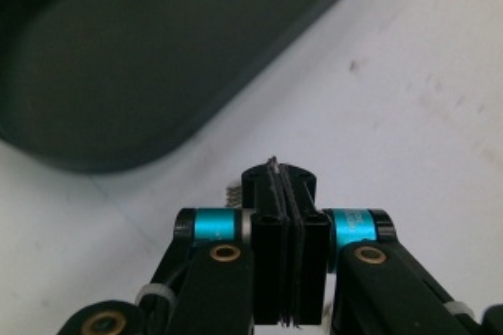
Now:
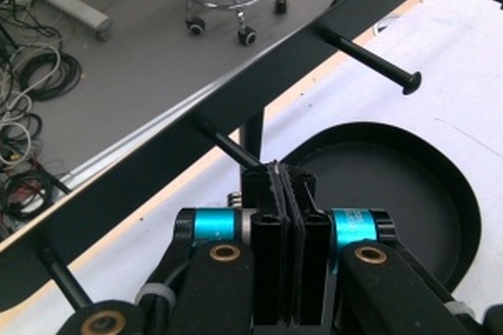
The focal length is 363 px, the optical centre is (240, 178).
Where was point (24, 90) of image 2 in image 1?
out of view
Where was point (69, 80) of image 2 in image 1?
out of view
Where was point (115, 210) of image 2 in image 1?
on the gripper
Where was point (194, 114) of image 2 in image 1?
moved
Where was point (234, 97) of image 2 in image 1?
moved
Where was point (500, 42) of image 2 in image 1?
out of view
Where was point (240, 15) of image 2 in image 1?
out of view
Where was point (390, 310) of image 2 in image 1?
on the gripper
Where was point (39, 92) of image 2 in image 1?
out of view
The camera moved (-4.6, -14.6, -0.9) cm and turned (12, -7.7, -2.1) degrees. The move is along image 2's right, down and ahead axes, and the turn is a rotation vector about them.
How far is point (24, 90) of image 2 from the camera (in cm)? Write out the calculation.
In image 1: out of view, so can't triangulate
Depth ≈ 125.7 cm
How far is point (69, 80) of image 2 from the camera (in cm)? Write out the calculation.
In image 1: out of view, so can't triangulate
Depth ≈ 127.6 cm
